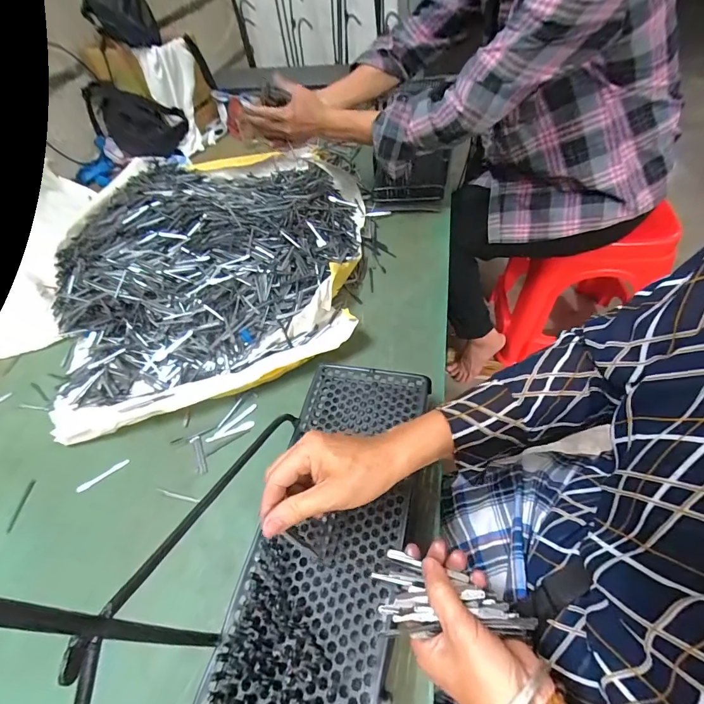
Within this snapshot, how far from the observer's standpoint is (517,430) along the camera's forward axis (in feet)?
1.103

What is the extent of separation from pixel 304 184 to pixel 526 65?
1.632ft

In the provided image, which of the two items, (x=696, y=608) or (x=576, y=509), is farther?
(x=576, y=509)

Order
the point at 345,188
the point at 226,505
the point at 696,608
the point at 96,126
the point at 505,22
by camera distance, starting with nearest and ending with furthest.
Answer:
the point at 696,608, the point at 226,505, the point at 505,22, the point at 345,188, the point at 96,126

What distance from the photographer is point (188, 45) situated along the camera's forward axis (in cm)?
111.2

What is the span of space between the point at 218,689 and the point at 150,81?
1383mm

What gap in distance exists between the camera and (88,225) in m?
0.767

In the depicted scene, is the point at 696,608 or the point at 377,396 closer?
the point at 696,608

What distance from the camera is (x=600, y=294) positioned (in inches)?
52.15

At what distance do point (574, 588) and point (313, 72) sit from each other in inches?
65.90

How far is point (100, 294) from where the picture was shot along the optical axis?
26.12 inches

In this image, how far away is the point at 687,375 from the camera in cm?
24.6

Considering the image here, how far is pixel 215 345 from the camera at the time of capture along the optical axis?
59.4 cm

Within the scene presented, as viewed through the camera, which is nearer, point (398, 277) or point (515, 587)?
point (515, 587)

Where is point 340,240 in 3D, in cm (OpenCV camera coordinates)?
(-2.3, -21.9, 73.2)

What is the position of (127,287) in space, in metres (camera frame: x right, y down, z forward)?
(-0.400, -0.115, 0.663)

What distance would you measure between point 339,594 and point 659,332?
33.7cm

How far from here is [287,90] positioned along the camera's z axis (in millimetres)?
649

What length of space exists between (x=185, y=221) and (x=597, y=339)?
0.719 meters

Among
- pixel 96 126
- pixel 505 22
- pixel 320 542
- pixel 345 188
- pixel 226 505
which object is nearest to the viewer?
pixel 320 542

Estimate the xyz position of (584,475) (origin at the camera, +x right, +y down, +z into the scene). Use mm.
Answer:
(249, 132, 398)

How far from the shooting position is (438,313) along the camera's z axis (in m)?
0.625

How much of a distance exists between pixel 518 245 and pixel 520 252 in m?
0.029
